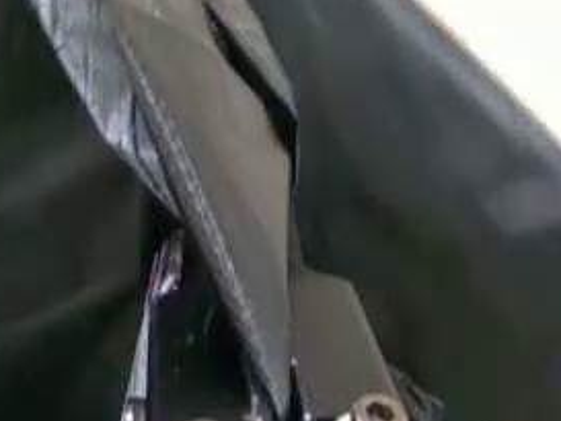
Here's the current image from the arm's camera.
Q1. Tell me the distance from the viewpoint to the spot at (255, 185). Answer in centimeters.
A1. roughly 11.7 centimeters

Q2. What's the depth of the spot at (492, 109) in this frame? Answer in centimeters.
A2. roughly 22.1 centimeters

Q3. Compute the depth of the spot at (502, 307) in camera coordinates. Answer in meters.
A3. roughly 0.229 meters

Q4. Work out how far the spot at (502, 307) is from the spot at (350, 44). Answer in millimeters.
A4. roughly 81 millimeters

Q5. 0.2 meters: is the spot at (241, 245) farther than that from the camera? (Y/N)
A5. N

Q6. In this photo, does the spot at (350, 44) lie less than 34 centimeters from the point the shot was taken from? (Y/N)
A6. Y

